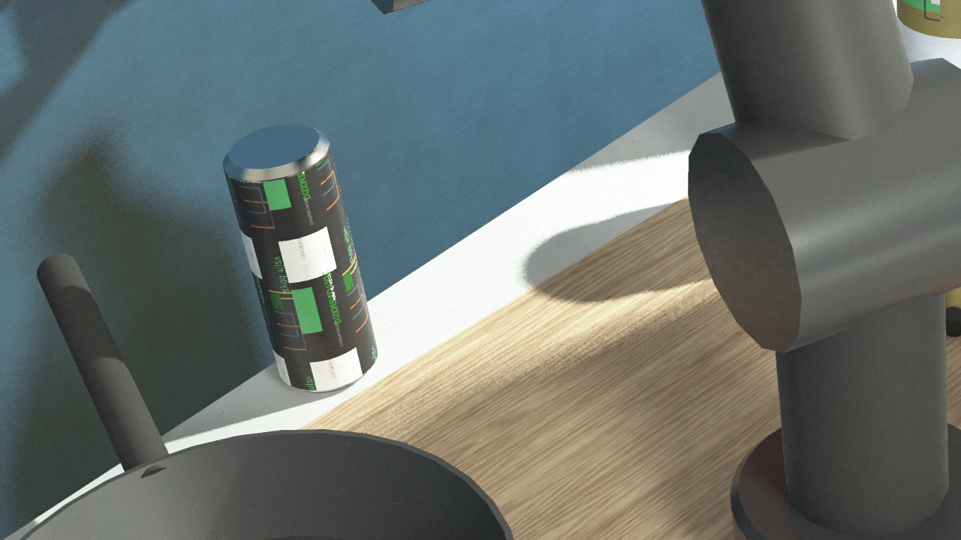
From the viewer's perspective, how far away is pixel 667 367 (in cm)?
85.7

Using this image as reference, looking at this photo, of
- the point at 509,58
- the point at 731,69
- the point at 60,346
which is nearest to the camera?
the point at 731,69

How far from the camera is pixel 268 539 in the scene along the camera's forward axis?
2.584ft

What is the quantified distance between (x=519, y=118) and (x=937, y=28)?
1.421ft

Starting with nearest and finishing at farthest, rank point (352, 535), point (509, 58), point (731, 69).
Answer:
point (731, 69) < point (352, 535) < point (509, 58)

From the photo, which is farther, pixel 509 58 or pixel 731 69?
pixel 509 58

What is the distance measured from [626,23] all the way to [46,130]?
55.1 cm

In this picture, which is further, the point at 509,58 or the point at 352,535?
the point at 509,58

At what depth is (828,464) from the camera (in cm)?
66.9

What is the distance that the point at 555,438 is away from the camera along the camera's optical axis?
823 millimetres

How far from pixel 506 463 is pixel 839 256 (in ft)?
0.871

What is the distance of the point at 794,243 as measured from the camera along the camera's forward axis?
0.585m

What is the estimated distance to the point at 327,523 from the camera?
0.782m

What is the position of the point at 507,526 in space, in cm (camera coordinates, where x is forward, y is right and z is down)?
(70.6, 1.1, 10.6)

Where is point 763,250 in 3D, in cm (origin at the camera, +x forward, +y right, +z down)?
(60.9, 10.1, -0.7)

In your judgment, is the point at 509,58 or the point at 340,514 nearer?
the point at 340,514

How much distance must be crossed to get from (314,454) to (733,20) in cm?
29.6

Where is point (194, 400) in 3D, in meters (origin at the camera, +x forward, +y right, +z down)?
(1.226, -0.205, 0.094)

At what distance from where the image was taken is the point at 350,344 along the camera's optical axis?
87.3 centimetres

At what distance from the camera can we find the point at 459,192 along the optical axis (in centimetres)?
135.7

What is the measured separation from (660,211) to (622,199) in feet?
0.095

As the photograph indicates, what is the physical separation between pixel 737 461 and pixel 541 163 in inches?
25.89

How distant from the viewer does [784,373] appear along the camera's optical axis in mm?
666
